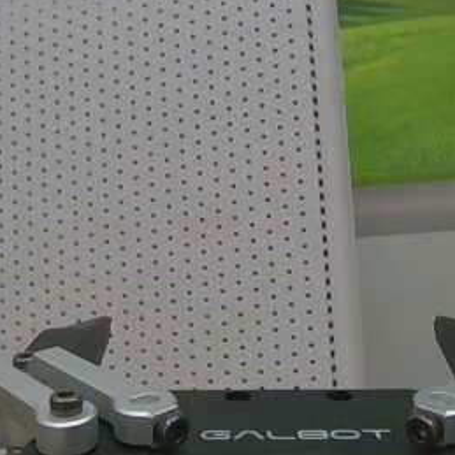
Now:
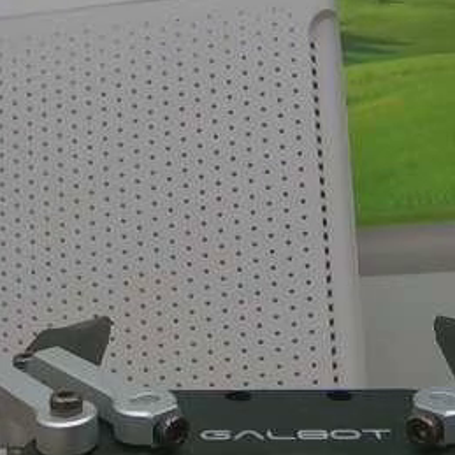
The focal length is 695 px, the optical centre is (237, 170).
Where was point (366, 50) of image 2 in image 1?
[362, 13]
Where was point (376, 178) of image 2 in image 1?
[373, 139]
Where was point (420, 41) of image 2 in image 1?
[416, 3]
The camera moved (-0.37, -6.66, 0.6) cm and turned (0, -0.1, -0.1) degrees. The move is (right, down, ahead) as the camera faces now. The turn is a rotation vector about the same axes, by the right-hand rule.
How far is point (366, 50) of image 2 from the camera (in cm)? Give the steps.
Same point in image 1: (362, 13)
Lens distortion: small
With the camera's turn undone = (362, 13) rotated by (0, 0.1, 0.1) degrees = (364, 13)
Parallax in y = 13 - 50 = -37 px
Pixels from centre = 13 - 170 = -157 px
Depth = (focal length * move down - pixels from centre * move ahead) / parallax = (695 * (-6.66) - (-157) * 0.6) / (-37) = (-4628.7 - (-94.2)) / (-37) = -4534.5 / (-37) = 122.6 cm
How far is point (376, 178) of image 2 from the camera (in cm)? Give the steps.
Same point in image 1: (373, 139)
Lens distortion: small
With the camera's turn undone = (373, 139) rotated by (0, 0.1, 0.1) degrees = (374, 139)
Parallax in y = 139 - 178 = -39 px
Pixels from centre = 139 - 170 = -31 px
Depth = (focal length * move down - pixels from centre * move ahead) / parallax = (695 * (-6.66) - (-31) * 0.6) / (-39) = (-4628.7 - (-18.6)) / (-39) = -4610.1 / (-39) = 118.2 cm
